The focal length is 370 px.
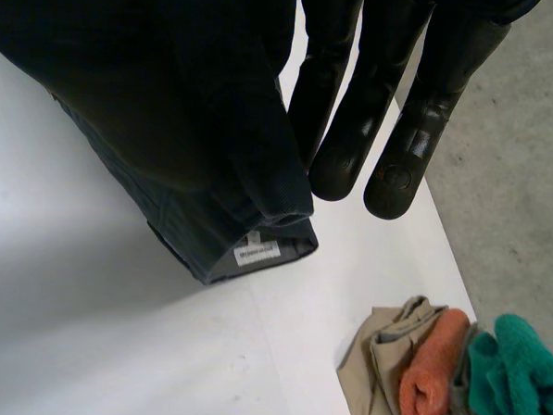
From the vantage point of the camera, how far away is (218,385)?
12.08 inches

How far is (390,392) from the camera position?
39.4 cm

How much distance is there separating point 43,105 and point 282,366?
31.1 centimetres

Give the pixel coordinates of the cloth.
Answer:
(169,110)

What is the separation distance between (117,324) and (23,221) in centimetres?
9.6

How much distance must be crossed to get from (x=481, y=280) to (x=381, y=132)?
361mm

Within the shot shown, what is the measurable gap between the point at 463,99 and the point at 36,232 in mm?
733

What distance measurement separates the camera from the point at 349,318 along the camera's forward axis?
1.482 ft

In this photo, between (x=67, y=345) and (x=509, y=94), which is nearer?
(x=67, y=345)

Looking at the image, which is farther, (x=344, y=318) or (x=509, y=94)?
(x=509, y=94)

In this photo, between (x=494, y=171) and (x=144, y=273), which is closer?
(x=144, y=273)

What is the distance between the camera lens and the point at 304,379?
1.224 ft

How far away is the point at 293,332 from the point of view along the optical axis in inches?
15.08

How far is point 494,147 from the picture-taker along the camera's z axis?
67.9 centimetres

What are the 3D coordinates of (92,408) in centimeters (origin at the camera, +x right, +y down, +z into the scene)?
(-12.3, 13.3, 24.0)

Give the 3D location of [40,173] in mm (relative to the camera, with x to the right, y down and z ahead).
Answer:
(-171, -24, 262)

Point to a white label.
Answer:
[258,253]

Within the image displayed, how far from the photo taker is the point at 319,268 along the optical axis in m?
0.441

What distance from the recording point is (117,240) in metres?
0.286
